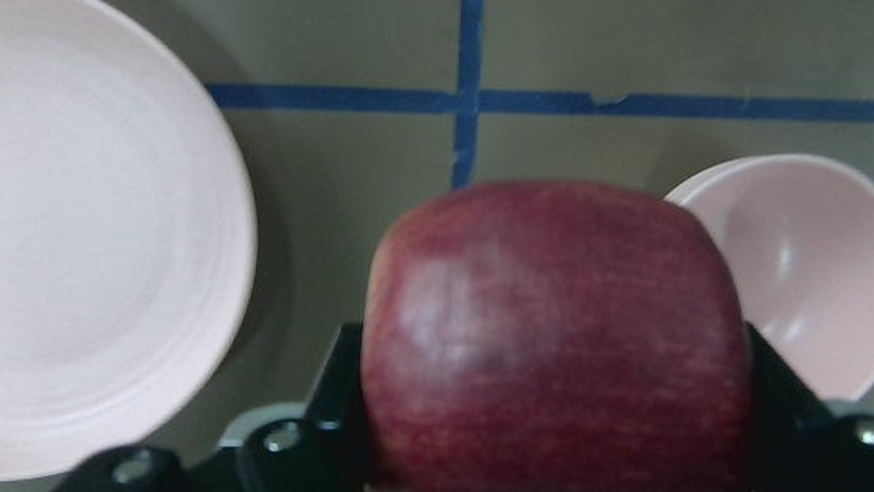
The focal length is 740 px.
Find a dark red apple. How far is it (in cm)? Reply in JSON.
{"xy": [558, 367], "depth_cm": 11.7}
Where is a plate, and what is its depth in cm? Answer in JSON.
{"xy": [118, 214], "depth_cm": 29.9}
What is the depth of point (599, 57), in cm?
31.9
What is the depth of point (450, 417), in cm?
11.5
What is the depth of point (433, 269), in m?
0.139
